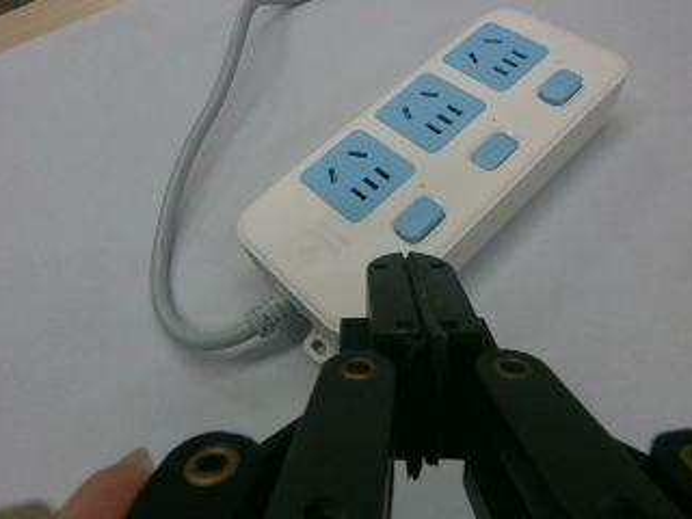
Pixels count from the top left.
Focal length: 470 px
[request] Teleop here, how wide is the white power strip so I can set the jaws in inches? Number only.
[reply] 3.0
